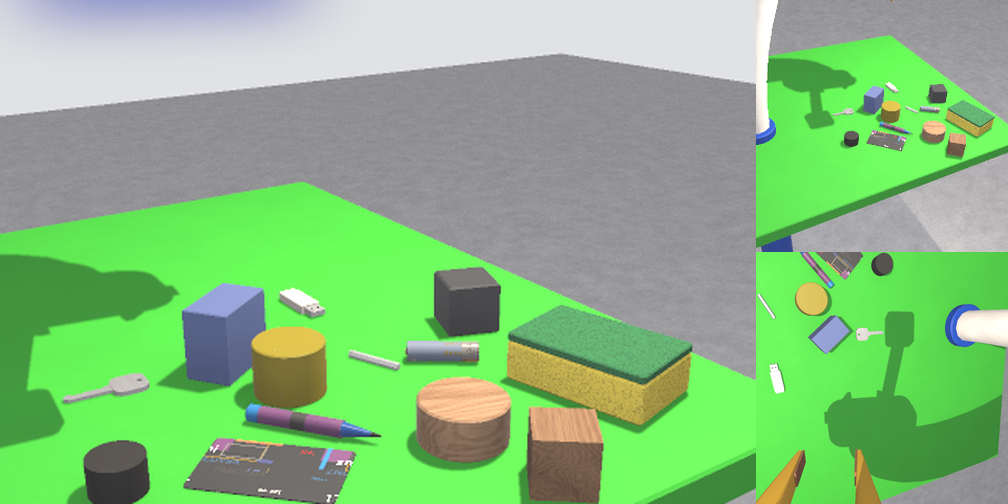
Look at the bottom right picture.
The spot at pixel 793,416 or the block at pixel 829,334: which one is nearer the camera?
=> The block at pixel 829,334
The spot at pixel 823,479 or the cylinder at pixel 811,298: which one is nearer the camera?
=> The cylinder at pixel 811,298
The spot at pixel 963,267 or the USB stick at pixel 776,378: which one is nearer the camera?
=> The USB stick at pixel 776,378
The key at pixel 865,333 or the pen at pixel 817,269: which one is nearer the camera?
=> The pen
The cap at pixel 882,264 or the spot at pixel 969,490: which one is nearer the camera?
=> The cap at pixel 882,264
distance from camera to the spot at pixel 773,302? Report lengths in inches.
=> Approximately 13.9 inches
